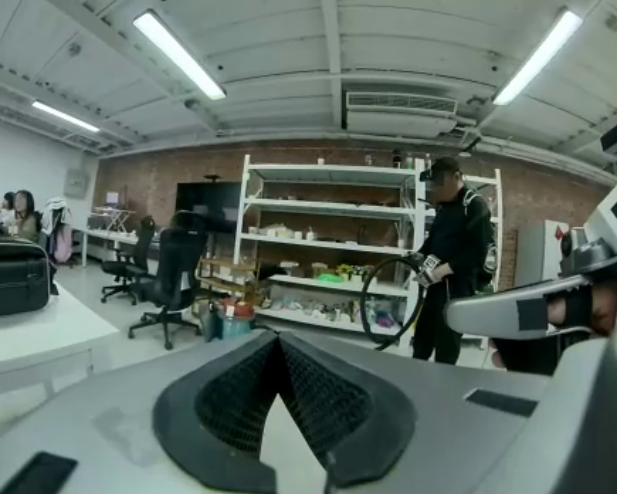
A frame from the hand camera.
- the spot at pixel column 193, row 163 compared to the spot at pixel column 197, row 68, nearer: the spot at pixel column 197, row 68
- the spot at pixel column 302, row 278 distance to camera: 2.30m
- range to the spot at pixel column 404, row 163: 2.29m
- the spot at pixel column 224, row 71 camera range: 1.84m
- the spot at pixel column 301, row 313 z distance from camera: 2.39m
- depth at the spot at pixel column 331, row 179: 2.67m
